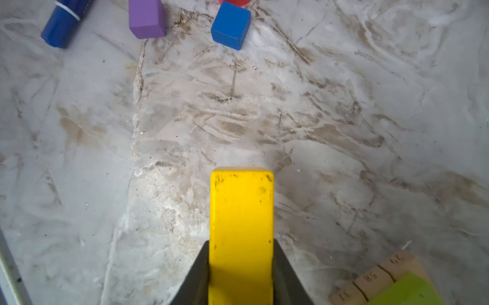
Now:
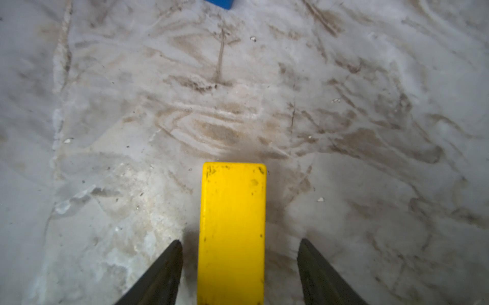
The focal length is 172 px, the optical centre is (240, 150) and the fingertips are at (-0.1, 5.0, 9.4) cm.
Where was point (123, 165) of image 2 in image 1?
[174, 147]
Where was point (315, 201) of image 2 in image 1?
[294, 171]
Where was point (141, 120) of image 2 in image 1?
[185, 120]
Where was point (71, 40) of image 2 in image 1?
[143, 72]
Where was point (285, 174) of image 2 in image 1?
[275, 154]
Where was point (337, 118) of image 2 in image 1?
[310, 117]
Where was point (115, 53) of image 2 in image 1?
[169, 79]
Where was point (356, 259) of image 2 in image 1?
[323, 209]
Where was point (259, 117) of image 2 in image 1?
[258, 117]
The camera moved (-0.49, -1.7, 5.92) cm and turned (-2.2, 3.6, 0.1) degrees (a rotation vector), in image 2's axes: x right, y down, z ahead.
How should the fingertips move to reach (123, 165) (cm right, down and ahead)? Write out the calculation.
In image 1: (174, 147)
Lens distortion: small
Without the rotation = (174, 147) rotated by (2.2, -3.6, -0.1) degrees = (161, 140)
Parallax in x = 161 − 123 = 38 px
Pixels from centre = 161 − 240 = -79 px
Depth = (focal length × move right − pixels from centre × move ahead) ÷ parallax = (172 × (-0.49) − (-79) × 5.92) ÷ 38 = (-84.28 − (-467.68)) ÷ 38 = 383.4 ÷ 38 = 10.1 cm
Right of the camera = (x − centre x) × depth ÷ focal length = (123 − 240) × 10.1 ÷ 172 = -6.9 cm
Down from the camera = (y − centre y) × depth ÷ focal length = (165 − 150) × 10.1 ÷ 172 = 0.9 cm
From the fingertips = (right, down, depth) − fingertips = (-6.9, 0.9, 10.1) − (-0.1, 5.0, 9.4) = (-6.8, -4.1, 0.7) cm
Between the fingers? no
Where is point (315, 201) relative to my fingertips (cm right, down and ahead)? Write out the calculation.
In image 1: (294, 171)
Lens distortion: small
Without the rotation = (294, 171) rotated by (2.2, -3.6, -0.1) degrees = (282, 164)
Parallax in y = 164 − 201 = -37 px
Pixels from centre = 164 − 150 = 14 px
Depth = (focal length × move down − pixels from centre × move ahead) ÷ parallax = (172 × (-1.7) − 14 × 5.92) ÷ (-37) = (-292.4 − 82.88) ÷ (-37) = -375.28 ÷ (-37) = 10.1 cm
Right of the camera ≈ 4.4 cm
Down from the camera ≈ 2.8 cm
From the fingertips = (right, down, depth) − fingertips = (4.4, 2.8, 10.1) − (-0.1, 5.0, 9.4) = (4.5, -2.2, 0.7) cm
Between the fingers? no
